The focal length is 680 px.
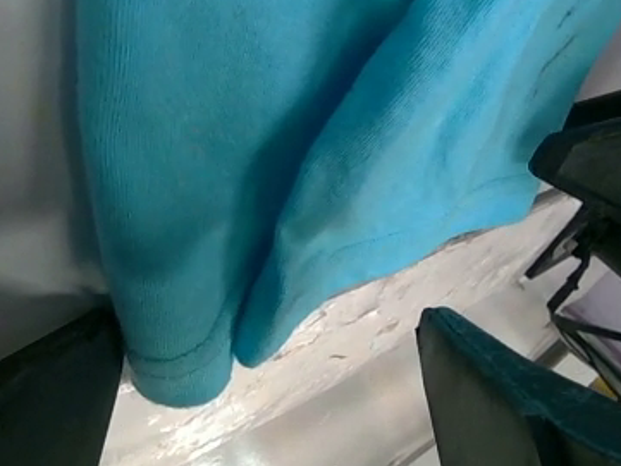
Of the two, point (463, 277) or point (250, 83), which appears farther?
point (463, 277)

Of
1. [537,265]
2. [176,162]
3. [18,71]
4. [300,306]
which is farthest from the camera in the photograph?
[537,265]

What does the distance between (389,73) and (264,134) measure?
2.5 centimetres

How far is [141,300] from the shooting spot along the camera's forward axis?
125 mm

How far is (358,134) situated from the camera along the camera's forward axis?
4.96 inches

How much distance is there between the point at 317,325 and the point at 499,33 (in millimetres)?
136

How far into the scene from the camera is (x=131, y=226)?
0.113m

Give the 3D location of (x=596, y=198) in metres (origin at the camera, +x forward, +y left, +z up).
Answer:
(0.205, -0.086, 0.010)

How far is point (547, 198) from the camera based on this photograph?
349 millimetres

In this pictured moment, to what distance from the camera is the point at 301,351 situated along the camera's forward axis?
24.9 cm

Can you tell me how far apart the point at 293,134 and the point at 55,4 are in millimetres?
56

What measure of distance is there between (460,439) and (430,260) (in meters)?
0.175

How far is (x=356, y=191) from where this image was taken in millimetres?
137

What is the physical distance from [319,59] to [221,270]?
47 mm

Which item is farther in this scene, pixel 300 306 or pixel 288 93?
pixel 300 306

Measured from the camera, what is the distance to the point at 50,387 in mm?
110

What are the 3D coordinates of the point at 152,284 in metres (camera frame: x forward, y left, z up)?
(0.124, 0.029, -0.010)

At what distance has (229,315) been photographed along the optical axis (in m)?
0.150

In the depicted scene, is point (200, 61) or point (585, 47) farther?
point (585, 47)

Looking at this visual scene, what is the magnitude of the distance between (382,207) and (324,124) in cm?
3.3

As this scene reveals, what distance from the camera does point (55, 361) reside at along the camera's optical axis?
11.3 cm

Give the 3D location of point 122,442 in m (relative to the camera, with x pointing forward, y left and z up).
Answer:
(0.198, 0.056, -0.063)

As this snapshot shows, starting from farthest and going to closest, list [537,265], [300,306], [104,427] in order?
1. [537,265]
2. [300,306]
3. [104,427]
